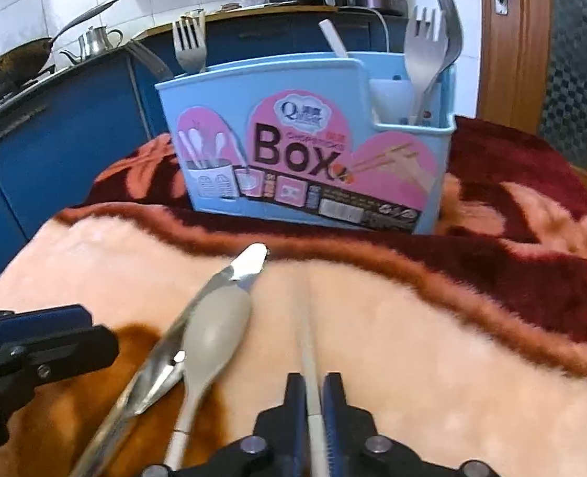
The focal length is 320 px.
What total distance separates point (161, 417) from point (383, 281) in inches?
4.94

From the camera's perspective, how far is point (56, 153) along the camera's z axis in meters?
0.561

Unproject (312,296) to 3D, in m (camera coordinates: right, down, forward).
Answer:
(0.009, 0.029, 0.158)

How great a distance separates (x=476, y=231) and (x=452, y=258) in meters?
0.066

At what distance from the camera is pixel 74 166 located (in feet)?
1.988

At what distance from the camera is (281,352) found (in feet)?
0.440

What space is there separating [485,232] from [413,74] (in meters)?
0.124

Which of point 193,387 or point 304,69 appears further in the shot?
point 304,69

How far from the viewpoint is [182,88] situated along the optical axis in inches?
7.26

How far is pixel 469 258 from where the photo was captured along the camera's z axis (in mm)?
165

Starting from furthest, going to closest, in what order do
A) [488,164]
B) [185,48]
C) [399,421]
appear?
1. [488,164]
2. [185,48]
3. [399,421]

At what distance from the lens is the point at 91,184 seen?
25.71 inches

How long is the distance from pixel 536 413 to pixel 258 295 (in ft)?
0.476

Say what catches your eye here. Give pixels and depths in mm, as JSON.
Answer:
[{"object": "blue box", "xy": [310, 158], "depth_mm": 184}, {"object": "white chopstick", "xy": [307, 336], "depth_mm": 136}]

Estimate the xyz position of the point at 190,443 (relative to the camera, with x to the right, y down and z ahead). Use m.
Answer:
(-0.042, 0.078, 0.103)

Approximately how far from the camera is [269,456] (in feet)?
0.220

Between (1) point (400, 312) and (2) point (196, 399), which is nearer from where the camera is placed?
(2) point (196, 399)

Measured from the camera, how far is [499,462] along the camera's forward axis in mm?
78
